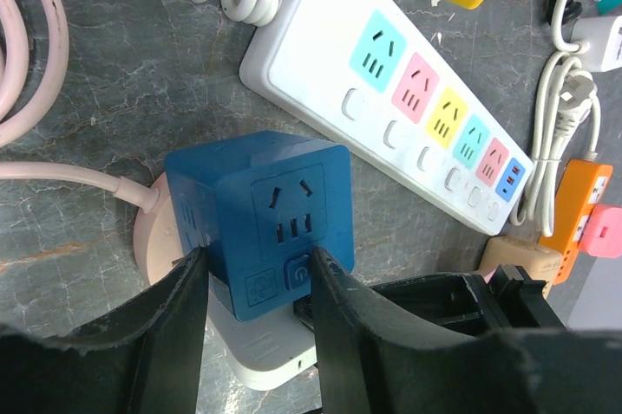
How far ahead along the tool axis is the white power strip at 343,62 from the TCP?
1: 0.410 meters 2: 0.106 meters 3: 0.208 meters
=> 2
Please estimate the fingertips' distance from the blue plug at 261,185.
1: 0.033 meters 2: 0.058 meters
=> 1
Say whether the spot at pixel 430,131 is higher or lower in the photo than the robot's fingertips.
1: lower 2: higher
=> 2
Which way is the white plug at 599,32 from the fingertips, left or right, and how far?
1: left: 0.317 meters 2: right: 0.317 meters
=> 2
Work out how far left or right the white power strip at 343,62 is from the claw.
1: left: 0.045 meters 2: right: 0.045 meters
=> 2
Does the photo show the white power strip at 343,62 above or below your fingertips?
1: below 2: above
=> 2
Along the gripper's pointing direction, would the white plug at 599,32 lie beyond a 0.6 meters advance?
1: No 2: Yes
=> 1
